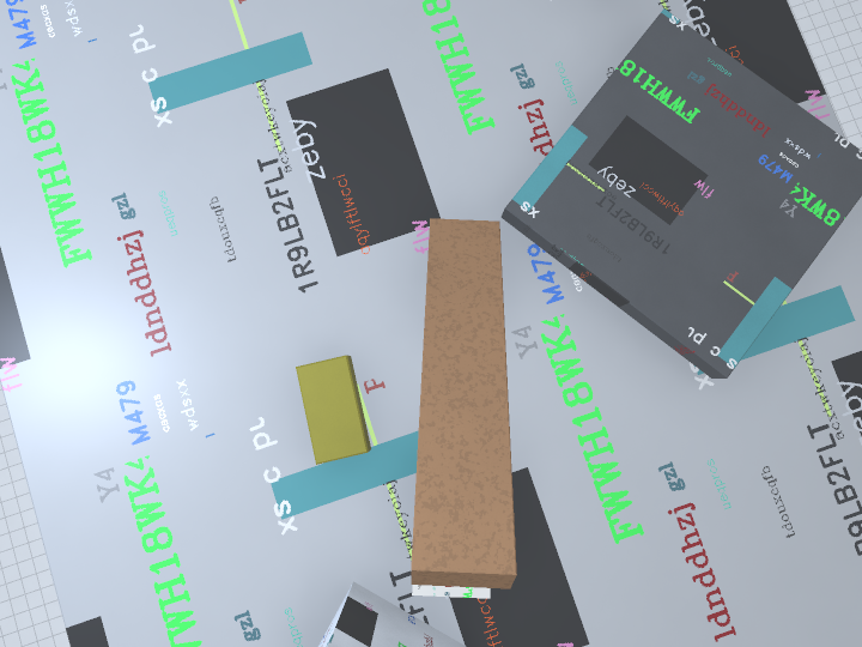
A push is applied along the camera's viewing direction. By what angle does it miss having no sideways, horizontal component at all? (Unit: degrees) 6°
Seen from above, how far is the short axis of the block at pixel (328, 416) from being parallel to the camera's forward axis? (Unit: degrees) 77°
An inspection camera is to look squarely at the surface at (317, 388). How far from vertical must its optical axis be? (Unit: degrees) 0°
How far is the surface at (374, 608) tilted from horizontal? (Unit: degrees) 90°
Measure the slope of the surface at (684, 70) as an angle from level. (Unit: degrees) 0°
